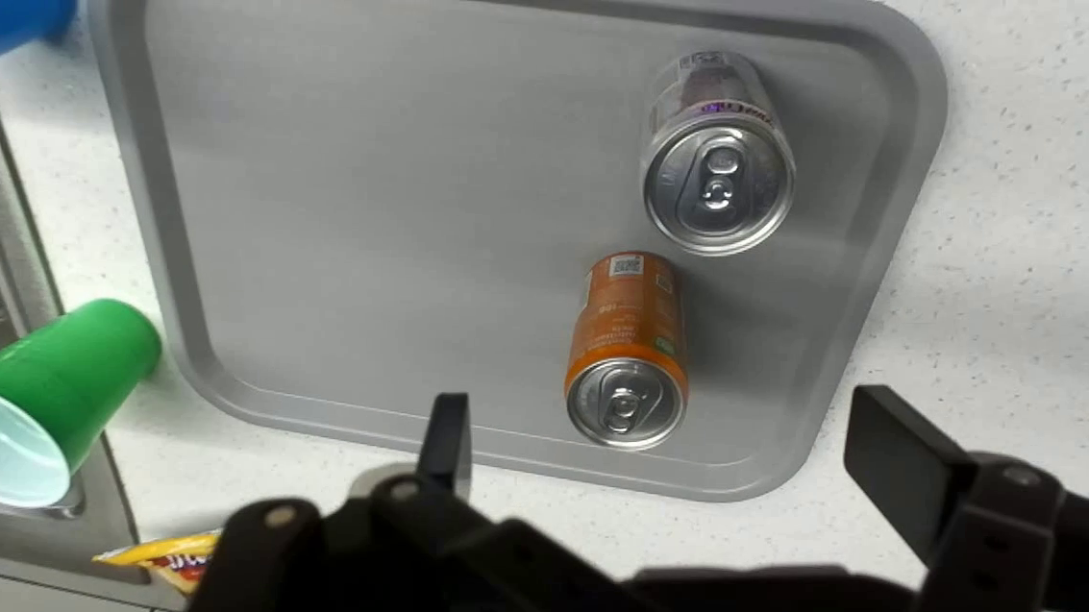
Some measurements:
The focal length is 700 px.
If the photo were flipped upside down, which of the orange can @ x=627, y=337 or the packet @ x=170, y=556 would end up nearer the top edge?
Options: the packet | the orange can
the packet
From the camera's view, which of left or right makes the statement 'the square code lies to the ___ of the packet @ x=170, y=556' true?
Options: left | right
right
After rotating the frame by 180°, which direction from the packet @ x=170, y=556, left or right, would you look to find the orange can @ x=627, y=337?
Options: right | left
left
